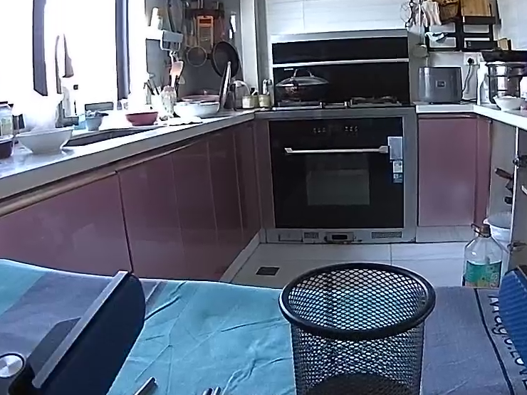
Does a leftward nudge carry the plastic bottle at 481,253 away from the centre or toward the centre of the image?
toward the centre

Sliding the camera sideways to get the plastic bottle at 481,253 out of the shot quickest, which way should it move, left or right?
left

